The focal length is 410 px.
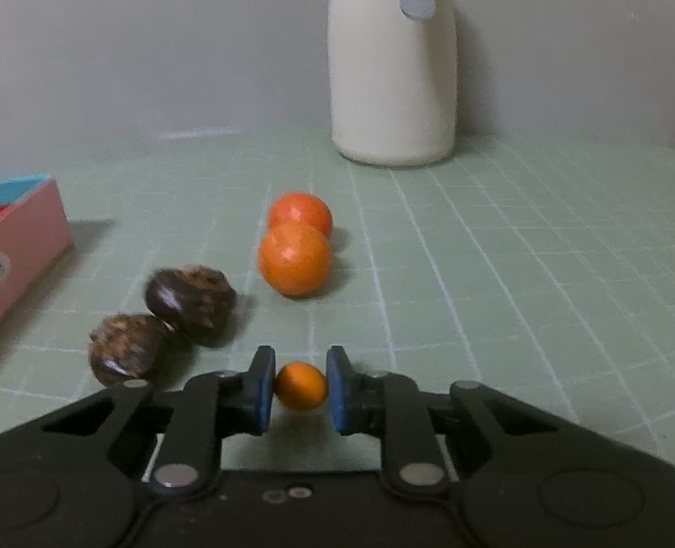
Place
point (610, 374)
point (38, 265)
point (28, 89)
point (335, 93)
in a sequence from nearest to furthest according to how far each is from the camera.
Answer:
point (610, 374)
point (38, 265)
point (335, 93)
point (28, 89)

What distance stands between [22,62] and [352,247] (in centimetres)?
56.9

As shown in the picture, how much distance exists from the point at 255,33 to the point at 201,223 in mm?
284

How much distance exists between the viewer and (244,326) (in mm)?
215

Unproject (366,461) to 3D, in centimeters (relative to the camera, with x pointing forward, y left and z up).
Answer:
(14.9, -1.2, -7.2)

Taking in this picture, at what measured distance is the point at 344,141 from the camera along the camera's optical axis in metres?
0.41

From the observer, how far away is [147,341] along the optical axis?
171 mm

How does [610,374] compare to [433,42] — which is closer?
[610,374]

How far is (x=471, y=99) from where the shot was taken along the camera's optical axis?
1.611 feet

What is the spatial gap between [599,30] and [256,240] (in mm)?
553

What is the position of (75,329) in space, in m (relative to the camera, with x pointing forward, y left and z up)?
(0.210, 0.154, -0.034)

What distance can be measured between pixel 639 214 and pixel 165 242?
16.39 inches

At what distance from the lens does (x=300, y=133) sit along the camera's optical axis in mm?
512

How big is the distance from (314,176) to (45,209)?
0.24 metres

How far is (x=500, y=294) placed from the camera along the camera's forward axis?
0.762ft

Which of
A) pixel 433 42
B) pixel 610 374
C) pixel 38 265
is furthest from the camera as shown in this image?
pixel 433 42

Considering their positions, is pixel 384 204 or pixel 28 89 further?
pixel 28 89

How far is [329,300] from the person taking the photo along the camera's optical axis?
234 mm

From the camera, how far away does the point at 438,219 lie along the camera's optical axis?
31.1 cm

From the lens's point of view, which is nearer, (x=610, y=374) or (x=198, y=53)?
(x=610, y=374)

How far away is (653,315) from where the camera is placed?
20.5 centimetres

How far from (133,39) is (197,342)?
0.45m

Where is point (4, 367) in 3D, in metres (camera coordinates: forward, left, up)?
(0.178, 0.188, -0.056)
